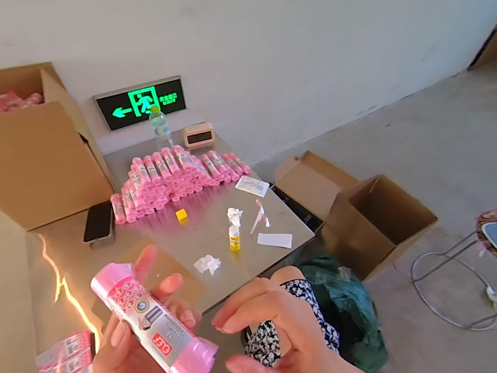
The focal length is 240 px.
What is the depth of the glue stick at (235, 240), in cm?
73.4
